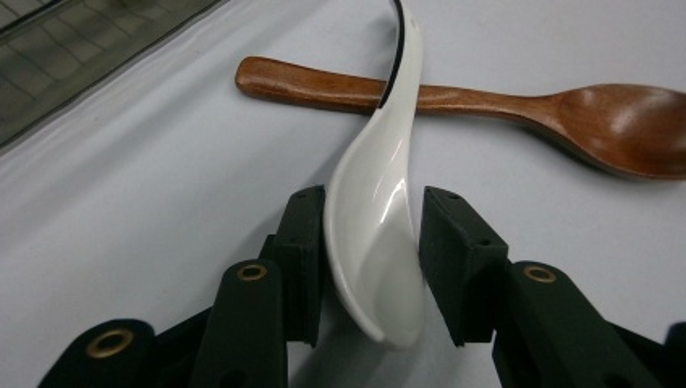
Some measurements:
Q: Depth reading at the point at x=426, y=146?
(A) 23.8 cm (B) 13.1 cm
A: B
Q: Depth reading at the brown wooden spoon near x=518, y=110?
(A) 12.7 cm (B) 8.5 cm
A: A
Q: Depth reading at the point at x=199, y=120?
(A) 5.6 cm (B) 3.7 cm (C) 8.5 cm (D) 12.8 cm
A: D
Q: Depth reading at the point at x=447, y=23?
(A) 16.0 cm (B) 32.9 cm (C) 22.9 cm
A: A
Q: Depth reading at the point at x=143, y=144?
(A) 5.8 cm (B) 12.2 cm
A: B
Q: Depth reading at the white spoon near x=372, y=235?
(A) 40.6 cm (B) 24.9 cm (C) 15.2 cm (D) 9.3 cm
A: D
